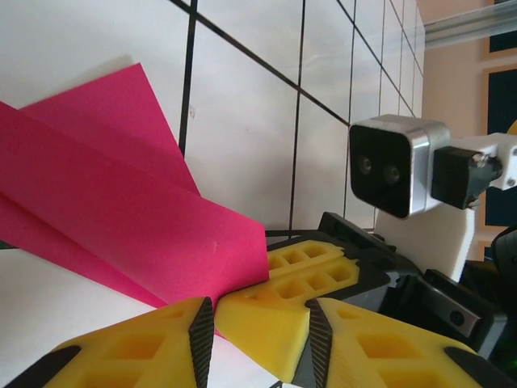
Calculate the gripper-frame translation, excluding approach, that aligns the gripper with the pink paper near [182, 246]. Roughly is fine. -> left 1 in and up 0 in
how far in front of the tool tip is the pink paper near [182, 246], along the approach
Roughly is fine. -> 1 in
